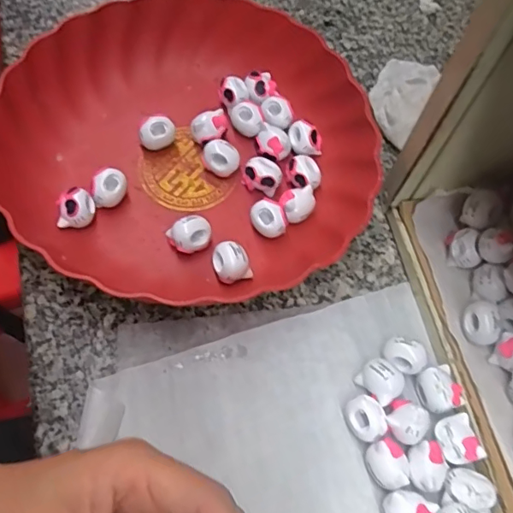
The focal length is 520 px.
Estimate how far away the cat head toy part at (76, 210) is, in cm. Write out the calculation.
Opposite edges: (76, 187), (76, 229)
Actual span ≈ 2.7 cm
Span in pixels = 229 - 187 = 42 px
Distance from the camera = focal length · actual span / span in pixels = 520 · 2.7 / 42 = 33.4 cm
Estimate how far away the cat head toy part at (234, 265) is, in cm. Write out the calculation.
Opposite edges: (224, 241), (236, 281)
Actual span ≈ 2.7 cm
Span in pixels = √((236 - 224)² + (281 - 241)²) = 42 px
Distance from the camera = focal length · actual span / span in pixels = 520 · 2.7 / 42 = 33.4 cm
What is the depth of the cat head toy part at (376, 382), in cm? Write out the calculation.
Opposite edges: (363, 365), (400, 395)
Actual span ≈ 2.8 cm
Span in pixels = √((400 - 363)² + (395 - 365)²) = 48 px
Distance from the camera = focal length · actual span / span in pixels = 520 · 2.8 / 48 = 30.3 cm
